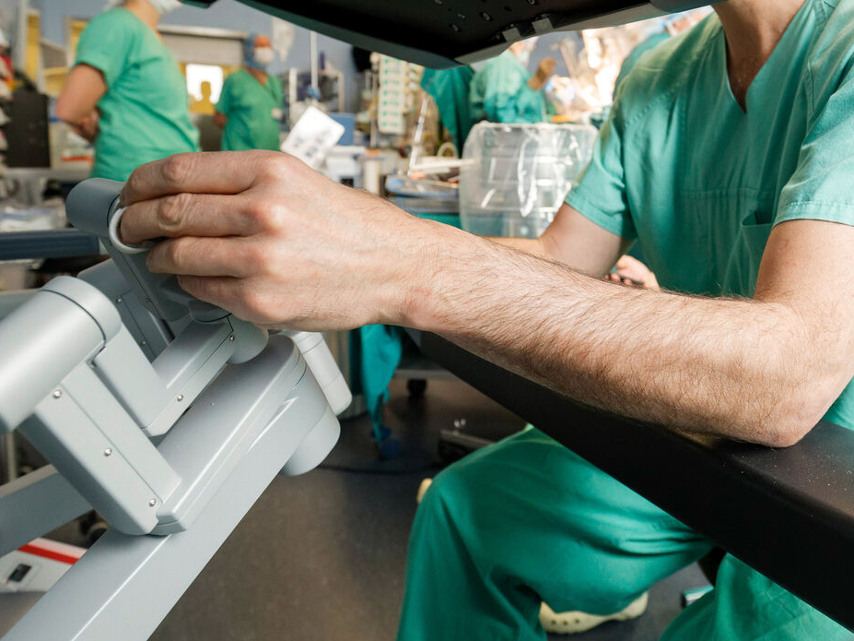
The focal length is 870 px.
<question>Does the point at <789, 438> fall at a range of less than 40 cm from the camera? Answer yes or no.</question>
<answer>no</answer>
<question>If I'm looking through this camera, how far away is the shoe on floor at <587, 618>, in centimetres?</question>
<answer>around 158.7 cm</answer>
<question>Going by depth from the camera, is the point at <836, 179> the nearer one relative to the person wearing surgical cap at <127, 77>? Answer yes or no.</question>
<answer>yes</answer>
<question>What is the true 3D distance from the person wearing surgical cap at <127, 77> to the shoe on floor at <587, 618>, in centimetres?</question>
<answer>around 195.5 cm</answer>
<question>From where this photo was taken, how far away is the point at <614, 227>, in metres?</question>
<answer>around 1.223 m</answer>
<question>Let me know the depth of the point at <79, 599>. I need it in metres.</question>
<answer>around 0.700 m</answer>
